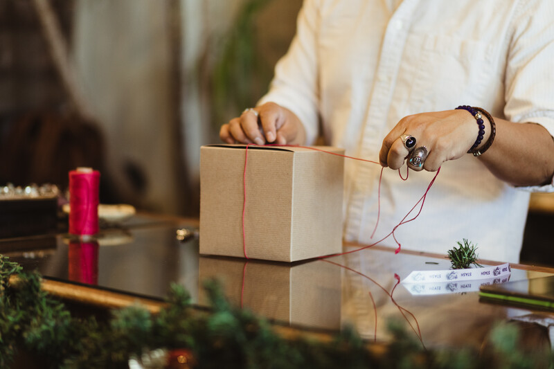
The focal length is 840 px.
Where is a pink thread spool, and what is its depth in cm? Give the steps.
Pixel: (84, 201)
Endpoints: (83, 235), (84, 167)
Size in the image = sqrt((84 - 83)**2 + (235 - 167)**2) = 68 px
True size ~ 10.1 cm
Distance from the camera = focal length * true size / size in the image = 840 * 10.1 / 68 = 124.8 cm
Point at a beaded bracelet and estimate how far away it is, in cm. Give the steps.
Pixel: (481, 129)
Endpoints: (477, 107), (483, 151)
Size in the image = sqrt((483 - 477)**2 + (151 - 107)**2) = 44 px
True size ~ 5.7 cm
Distance from the camera = focal length * true size / size in the image = 840 * 5.7 / 44 = 108.8 cm
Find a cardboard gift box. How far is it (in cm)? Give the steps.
Pixel: (271, 201)
Endpoints: (200, 197), (341, 205)
Size in the image = sqrt((341 - 200)**2 + (205 - 197)**2) = 141 px
True size ~ 18.2 cm
Distance from the camera = focal length * true size / size in the image = 840 * 18.2 / 141 = 108.4 cm
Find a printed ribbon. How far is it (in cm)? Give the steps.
Pixel: (459, 275)
Endpoints: (402, 280), (510, 271)
Size in the image = sqrt((510 - 402)**2 + (280 - 271)**2) = 108 px
True size ~ 12.7 cm
Distance from the camera = focal length * true size / size in the image = 840 * 12.7 / 108 = 98.8 cm
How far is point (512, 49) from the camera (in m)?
1.221
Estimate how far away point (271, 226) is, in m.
1.061
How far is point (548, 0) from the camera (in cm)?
119.2
